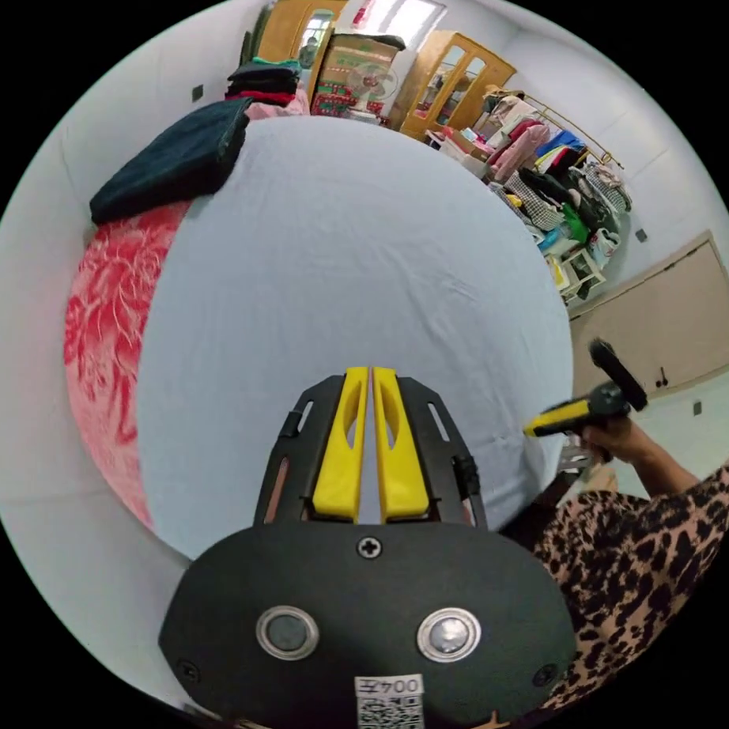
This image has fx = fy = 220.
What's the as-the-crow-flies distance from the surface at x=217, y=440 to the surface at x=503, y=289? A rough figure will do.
54 cm

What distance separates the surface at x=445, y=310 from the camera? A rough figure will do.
33 cm

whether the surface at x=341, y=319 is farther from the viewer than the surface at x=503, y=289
no

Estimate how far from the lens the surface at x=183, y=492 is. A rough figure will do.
17 cm

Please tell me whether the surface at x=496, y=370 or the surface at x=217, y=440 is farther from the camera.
the surface at x=496, y=370

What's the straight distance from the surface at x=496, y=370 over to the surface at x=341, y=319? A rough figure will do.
26 cm

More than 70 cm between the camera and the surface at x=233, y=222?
no

